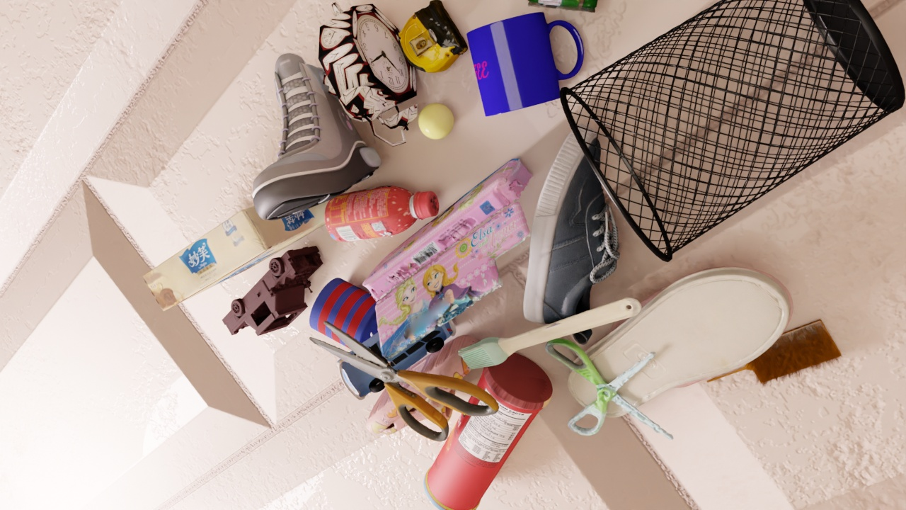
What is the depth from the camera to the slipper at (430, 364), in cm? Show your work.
Edges: (369, 414), (478, 339)
True size across the view: about 16.8 cm
Apparent size = sqrt((478 - 369)^2 + (414 - 339)^2) = 132 px
Focal length: about 650 px
Distance = focal length * true size / apparent size = 650 * 16.8 / 132 = 82.7 cm
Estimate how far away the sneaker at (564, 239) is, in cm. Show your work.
Edges: (571, 134), (551, 323)
True size across the view: about 19.9 cm
Apparent size = sqrt((571 - 551)^2 + (323 - 134)^2) = 190 px
Distance = focal length * true size / apparent size = 650 * 19.9 / 190 = 68.1 cm
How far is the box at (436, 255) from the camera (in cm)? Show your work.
Edges: (372, 295), (530, 173)
True size across the view: about 22.1 cm
Apparent size = sqrt((530 - 372)^2 + (295 - 173)^2) = 200 px
Distance = focal length * true size / apparent size = 650 * 22.1 / 200 = 71.8 cm
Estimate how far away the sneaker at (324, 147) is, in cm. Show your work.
Edges: (288, 53), (288, 215)
True size across the view: about 16.9 cm
Apparent size = 215 - 53 = 162 px
Distance = focal length * true size / apparent size = 650 * 16.9 / 162 = 67.8 cm
